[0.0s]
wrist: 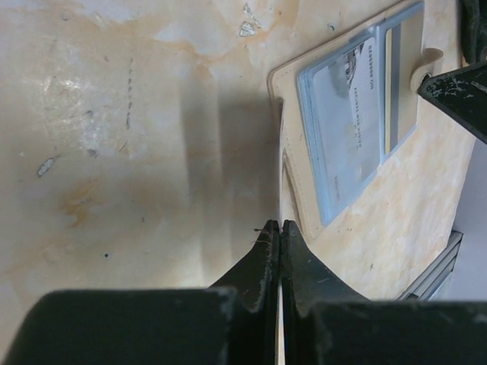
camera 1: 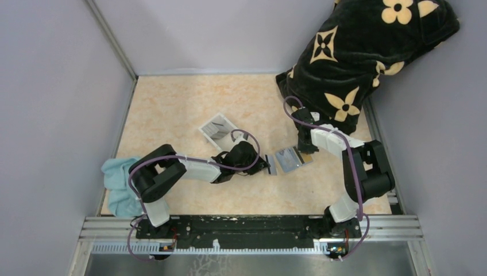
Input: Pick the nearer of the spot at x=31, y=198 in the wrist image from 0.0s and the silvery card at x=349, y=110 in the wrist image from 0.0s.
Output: The spot at x=31, y=198 in the wrist image from 0.0s is closer to the camera.
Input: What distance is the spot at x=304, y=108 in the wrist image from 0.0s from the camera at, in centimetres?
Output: The depth is 16.6 cm.
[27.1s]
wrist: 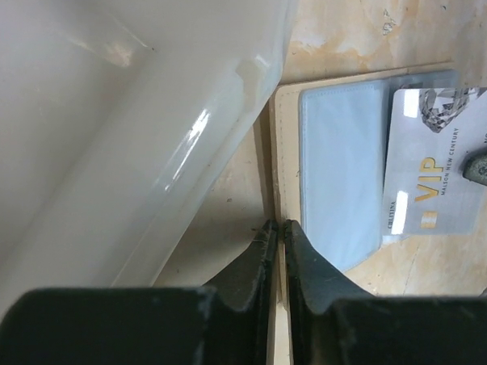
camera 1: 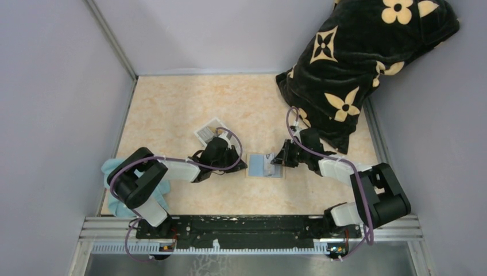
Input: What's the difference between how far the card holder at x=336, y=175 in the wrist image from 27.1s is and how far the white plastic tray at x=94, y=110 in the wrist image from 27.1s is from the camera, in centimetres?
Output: About 5.7 cm further away.
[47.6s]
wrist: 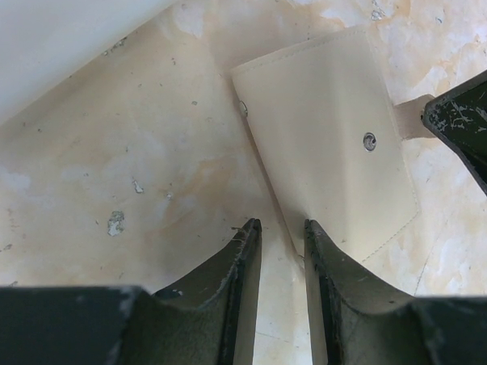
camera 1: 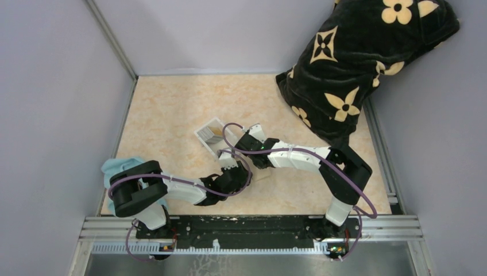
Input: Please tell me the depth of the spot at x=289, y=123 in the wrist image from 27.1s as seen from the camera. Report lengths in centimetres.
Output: Roughly 14.2 cm.
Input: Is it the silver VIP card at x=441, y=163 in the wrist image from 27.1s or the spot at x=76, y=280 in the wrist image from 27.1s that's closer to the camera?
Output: It looks like the spot at x=76, y=280 in the wrist image from 27.1s is nearer.
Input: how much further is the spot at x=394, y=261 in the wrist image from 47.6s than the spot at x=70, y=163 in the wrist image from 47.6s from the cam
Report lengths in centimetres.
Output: My estimate is 6.6 cm.
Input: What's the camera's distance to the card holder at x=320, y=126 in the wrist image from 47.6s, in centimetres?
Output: Looks like 14.9 cm.
